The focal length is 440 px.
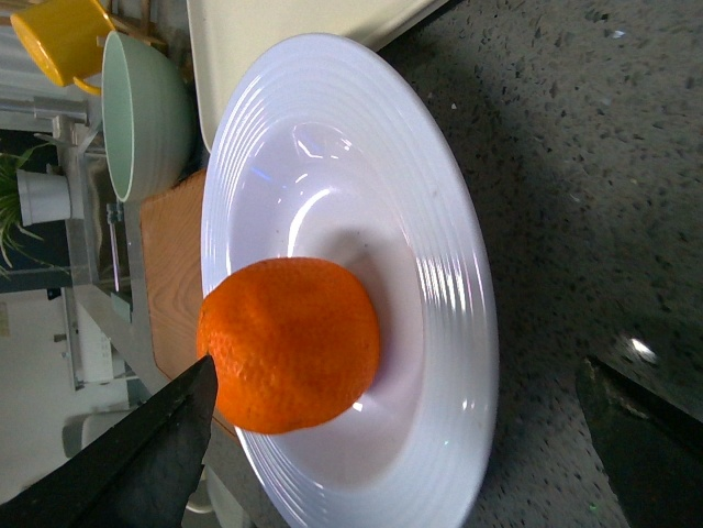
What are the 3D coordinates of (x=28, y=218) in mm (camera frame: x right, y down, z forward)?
(-1088, -172, 1453)

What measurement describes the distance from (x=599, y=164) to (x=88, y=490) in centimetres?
13.1

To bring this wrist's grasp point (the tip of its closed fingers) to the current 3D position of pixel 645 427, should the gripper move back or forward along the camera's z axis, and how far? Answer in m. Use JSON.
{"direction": "back", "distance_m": 0.020}

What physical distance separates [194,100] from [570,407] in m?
0.35

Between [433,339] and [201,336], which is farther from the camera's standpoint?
[201,336]

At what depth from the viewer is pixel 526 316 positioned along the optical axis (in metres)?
0.14

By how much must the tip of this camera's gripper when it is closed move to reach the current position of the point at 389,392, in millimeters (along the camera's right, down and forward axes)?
(8, 29, 85)

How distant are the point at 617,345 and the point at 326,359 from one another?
0.297ft

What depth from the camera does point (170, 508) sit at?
0.08 m

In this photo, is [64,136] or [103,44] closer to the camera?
[103,44]

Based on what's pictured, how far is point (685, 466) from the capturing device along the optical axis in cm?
7.2

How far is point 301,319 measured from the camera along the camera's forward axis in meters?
0.16

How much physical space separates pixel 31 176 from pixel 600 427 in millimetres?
1809

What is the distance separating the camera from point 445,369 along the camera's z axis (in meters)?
0.12

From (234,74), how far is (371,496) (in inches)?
10.21

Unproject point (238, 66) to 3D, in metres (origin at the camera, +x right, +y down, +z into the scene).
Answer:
(-0.072, -0.129, 0.277)

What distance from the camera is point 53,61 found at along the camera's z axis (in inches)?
15.61

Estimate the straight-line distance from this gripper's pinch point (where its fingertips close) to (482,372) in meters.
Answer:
0.03

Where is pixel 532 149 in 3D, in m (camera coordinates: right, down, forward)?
(0.054, -0.036, 0.132)

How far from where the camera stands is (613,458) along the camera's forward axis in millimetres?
89

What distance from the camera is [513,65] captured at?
133 millimetres

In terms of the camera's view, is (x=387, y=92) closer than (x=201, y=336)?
Yes

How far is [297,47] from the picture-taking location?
162 mm

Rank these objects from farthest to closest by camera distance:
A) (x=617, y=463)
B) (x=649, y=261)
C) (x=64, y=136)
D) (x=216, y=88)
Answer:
1. (x=64, y=136)
2. (x=216, y=88)
3. (x=649, y=261)
4. (x=617, y=463)

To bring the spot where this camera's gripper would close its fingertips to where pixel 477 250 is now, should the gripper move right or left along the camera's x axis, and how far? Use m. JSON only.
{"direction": "right", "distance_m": 0.022}

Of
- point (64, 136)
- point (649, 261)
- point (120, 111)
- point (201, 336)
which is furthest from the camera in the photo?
point (64, 136)

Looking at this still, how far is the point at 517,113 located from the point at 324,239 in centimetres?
11.0
